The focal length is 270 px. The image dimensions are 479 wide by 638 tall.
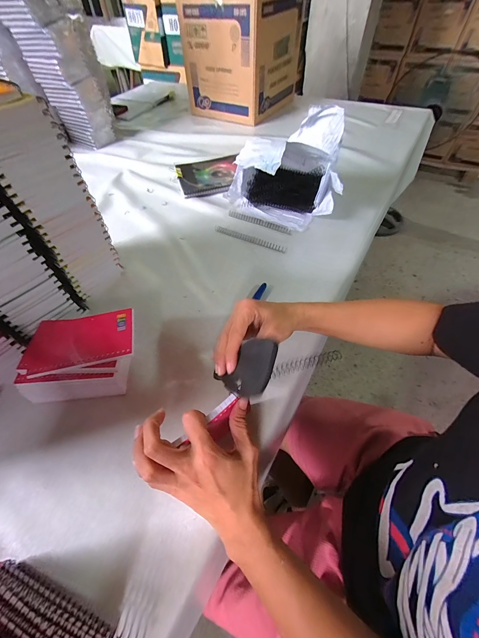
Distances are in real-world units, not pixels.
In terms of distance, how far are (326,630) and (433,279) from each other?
1.695 m

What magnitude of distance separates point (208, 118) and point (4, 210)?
88.2 cm

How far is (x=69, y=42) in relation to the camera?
67.7cm

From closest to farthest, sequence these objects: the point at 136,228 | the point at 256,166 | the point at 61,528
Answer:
1. the point at 61,528
2. the point at 256,166
3. the point at 136,228

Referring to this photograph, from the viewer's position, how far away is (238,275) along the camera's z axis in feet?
1.665

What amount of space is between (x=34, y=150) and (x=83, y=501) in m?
0.408

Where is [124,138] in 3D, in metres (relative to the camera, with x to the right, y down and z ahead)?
(-0.377, -0.584, 0.882)

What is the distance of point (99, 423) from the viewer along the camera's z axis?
13.71 inches

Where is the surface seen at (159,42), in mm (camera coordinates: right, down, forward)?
(-446, -1516, 1511)

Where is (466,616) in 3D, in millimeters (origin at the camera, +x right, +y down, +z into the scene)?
(142, 187, 174)

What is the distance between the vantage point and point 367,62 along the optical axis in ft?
5.714

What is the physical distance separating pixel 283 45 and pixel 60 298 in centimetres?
97.9

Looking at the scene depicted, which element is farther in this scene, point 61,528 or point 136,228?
point 136,228

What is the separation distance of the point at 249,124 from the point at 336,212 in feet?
1.731

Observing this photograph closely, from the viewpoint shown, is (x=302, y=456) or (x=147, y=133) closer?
(x=302, y=456)

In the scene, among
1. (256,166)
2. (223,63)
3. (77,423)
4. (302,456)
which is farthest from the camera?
(223,63)

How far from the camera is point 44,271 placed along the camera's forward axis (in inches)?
14.51

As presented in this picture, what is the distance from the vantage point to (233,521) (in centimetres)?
24.4

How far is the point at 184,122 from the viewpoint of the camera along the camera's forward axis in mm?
973

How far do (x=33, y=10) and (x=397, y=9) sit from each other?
2018 millimetres

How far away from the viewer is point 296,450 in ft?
1.668

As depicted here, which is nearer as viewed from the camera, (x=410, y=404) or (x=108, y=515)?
(x=108, y=515)

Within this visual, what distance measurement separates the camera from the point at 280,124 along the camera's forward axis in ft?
2.964
